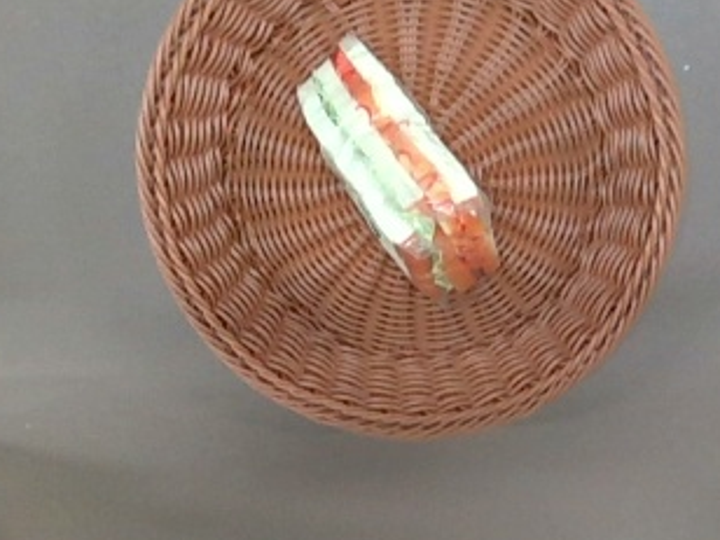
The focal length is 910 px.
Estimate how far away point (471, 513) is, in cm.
60.3
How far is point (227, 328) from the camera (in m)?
0.52
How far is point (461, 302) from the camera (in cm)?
54.9
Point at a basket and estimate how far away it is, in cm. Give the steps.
Pixel: (531, 59)
Opposite edges: (139, 158), (683, 158)
Apparent size = 683 - 139 = 544 px
True size ≈ 29.1 cm
Distance from the camera = focal length × true size / apparent size = 910 × 29.1 / 544 = 48.7 cm
